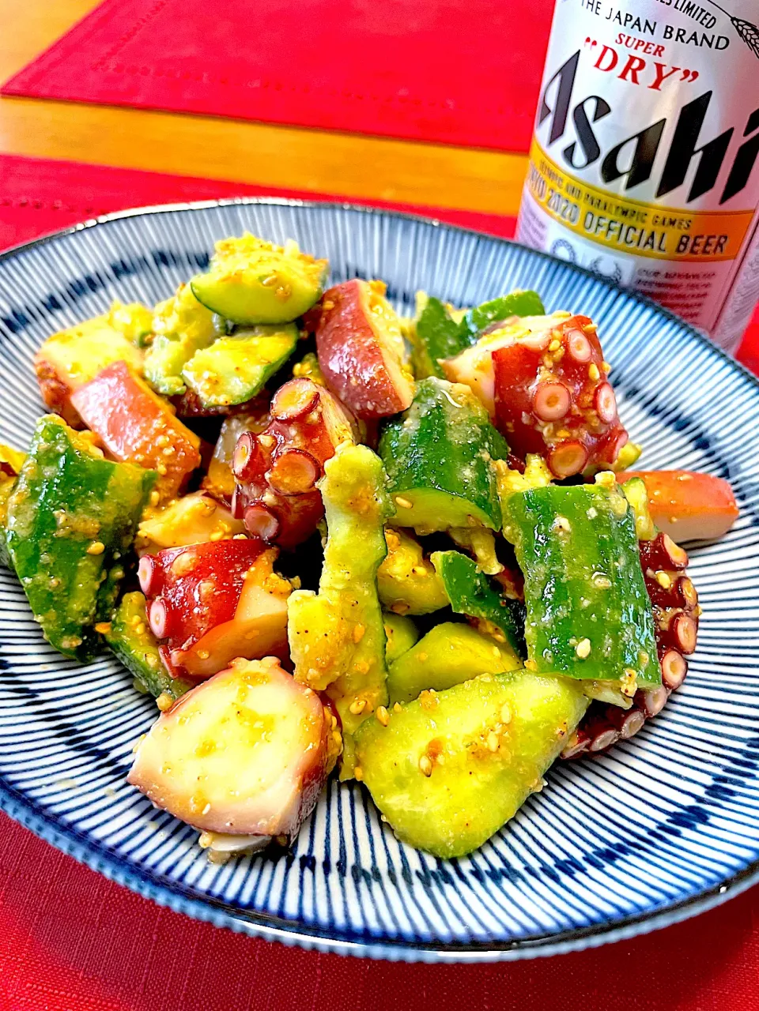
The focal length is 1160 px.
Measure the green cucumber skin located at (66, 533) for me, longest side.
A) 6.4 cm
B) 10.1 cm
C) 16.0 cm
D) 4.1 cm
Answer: D
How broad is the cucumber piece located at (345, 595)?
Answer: 1.5 cm
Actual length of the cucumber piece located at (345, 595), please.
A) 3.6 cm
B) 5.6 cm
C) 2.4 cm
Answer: B
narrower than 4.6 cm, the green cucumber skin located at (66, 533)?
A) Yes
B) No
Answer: A
